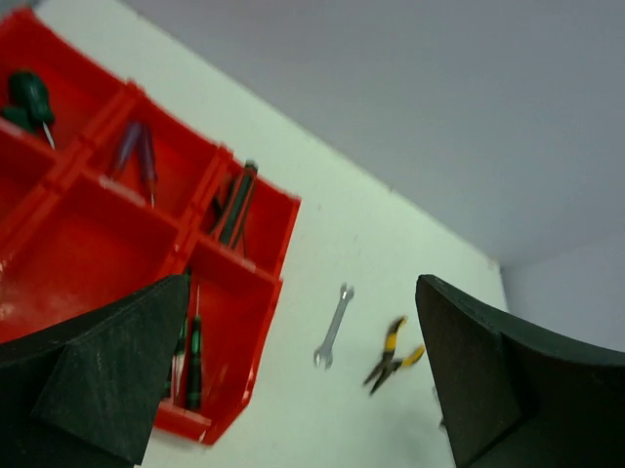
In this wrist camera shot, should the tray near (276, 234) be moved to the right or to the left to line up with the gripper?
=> Right.
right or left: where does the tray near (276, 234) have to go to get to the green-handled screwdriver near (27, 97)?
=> Left.
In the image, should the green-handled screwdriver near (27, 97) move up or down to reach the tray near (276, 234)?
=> Down.
